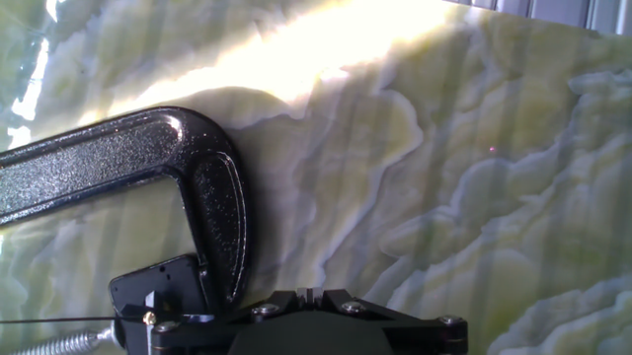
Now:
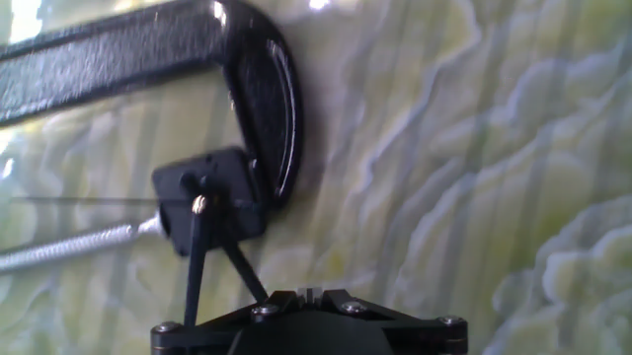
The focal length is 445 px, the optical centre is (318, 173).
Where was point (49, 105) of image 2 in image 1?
[15, 217]
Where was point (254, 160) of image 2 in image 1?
[205, 268]
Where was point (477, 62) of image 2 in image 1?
[421, 163]
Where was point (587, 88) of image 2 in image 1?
[528, 185]
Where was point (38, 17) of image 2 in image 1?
[10, 132]
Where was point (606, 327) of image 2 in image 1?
out of view
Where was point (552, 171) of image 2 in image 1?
[499, 266]
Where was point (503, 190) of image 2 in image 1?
[452, 286]
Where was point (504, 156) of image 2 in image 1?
[451, 252]
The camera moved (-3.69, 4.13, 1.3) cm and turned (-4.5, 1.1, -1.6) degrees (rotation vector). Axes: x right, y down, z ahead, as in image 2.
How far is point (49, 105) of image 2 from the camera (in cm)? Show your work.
Match in image 1: (15, 217)
Lens distortion: small
With the camera's turn undone = (15, 217) rotated by (4.5, -1.1, 1.6) degrees = (3, 174)
Parallax in y = 174 - 105 = 69 px
Pixels from centre = 174 - 173 = 1 px
Depth = (focal length * move down - pixels from centre * move ahead) / parallax = (445 * 4.13 - 1 * 1.3) / 69 = (1837.85 - 1.3) / 69 = 1836.55 / 69 = 26.6 cm
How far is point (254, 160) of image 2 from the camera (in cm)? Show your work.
Match in image 1: (205, 268)
Lens distortion: small
With the camera's turn undone = (205, 268) rotated by (4.5, -1.1, 1.6) degrees = (195, 229)
Parallax in y = 229 - 160 = 69 px
Pixels from centre = 229 - 173 = 56 px
Depth = (focal length * move down - pixels from centre * move ahead) / parallax = (445 * 4.13 - 56 * 1.3) / 69 = (1837.85 - 72.8) / 69 = 1765.05 / 69 = 25.6 cm
